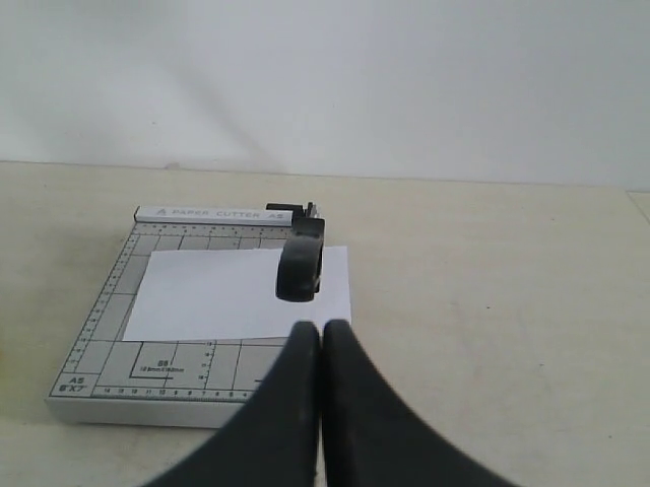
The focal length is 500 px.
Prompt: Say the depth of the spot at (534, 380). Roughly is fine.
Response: Estimated at 43 cm.

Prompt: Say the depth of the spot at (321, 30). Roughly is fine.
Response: Estimated at 55 cm.

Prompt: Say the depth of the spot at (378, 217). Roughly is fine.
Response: Estimated at 60 cm.

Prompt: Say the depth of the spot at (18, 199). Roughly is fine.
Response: Estimated at 62 cm.

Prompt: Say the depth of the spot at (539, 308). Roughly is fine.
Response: Estimated at 49 cm.

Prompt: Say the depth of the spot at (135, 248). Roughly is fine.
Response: Estimated at 50 cm.

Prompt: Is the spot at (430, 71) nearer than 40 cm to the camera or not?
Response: No

